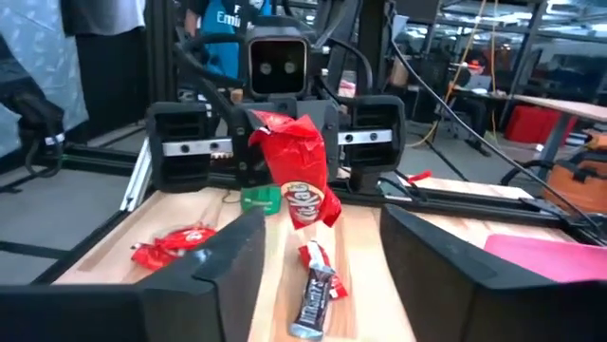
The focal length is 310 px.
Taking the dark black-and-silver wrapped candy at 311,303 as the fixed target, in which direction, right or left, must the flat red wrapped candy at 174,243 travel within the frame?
right
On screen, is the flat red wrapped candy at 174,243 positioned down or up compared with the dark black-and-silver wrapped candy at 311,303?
up
